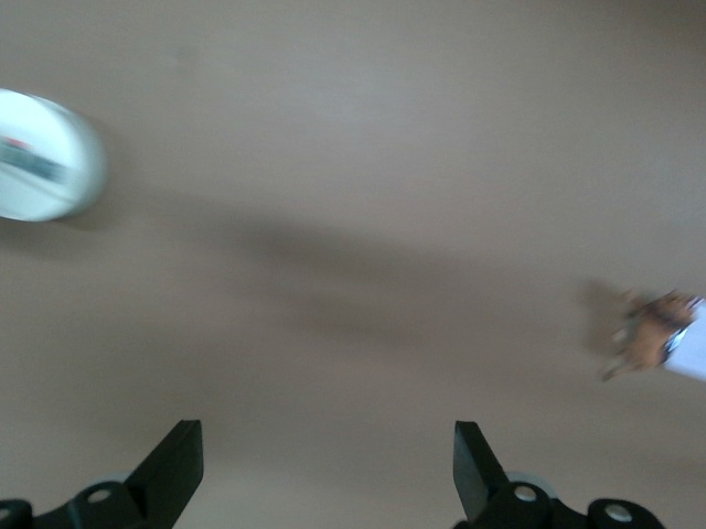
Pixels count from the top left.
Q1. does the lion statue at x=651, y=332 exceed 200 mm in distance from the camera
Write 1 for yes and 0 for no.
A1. 1

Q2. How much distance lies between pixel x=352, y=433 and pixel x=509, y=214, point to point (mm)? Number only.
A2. 316

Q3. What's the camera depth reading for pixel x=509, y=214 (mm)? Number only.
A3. 460

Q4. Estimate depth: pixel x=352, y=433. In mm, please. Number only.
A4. 520

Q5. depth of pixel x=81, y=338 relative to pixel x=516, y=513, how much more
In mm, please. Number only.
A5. 377

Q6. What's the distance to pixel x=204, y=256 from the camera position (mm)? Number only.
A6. 457

